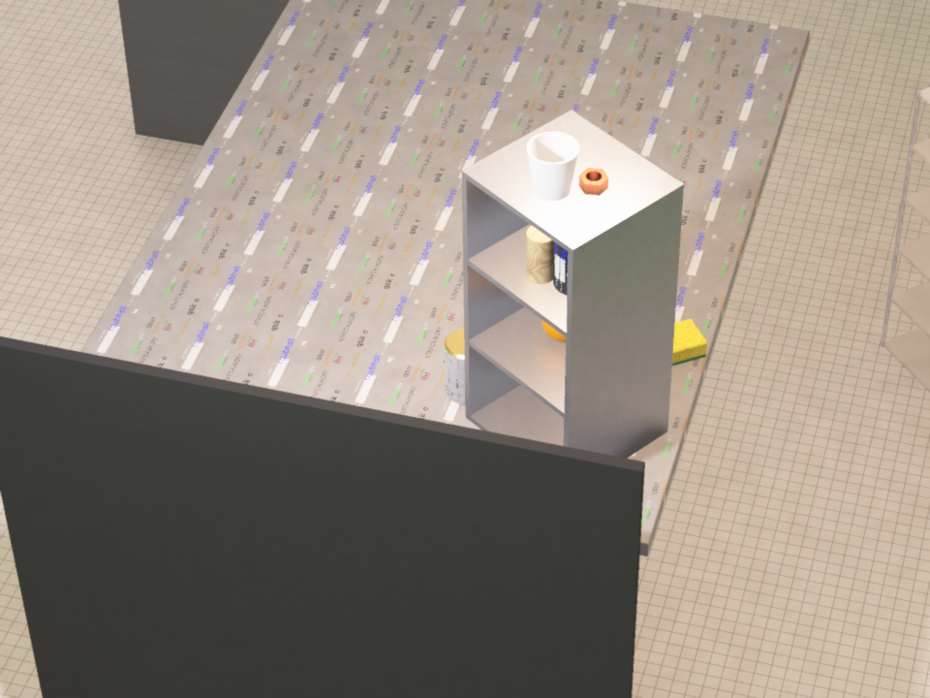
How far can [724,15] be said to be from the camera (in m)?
6.033

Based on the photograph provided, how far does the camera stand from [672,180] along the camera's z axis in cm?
355.0

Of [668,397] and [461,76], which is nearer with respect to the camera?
[668,397]

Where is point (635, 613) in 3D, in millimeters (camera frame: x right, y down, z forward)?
(256, 397, 3621)

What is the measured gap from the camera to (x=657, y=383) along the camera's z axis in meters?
3.789

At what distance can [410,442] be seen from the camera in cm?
350.1

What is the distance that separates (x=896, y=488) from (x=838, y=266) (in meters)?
0.683

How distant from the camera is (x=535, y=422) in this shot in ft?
12.778

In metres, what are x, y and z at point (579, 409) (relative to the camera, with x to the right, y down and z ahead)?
(0.175, 0.092, 3.673)

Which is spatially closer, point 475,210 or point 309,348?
point 475,210

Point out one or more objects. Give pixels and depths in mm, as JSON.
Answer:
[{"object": "nut", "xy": [593, 181], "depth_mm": 3518}, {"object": "cup", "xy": [552, 164], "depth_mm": 3457}]

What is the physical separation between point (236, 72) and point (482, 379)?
182.6cm

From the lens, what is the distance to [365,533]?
3.664 meters

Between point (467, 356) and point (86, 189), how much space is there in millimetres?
1978

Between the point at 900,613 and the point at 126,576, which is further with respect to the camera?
the point at 900,613

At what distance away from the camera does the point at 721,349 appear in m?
5.129

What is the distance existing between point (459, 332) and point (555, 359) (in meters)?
0.216

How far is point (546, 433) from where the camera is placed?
3.875m
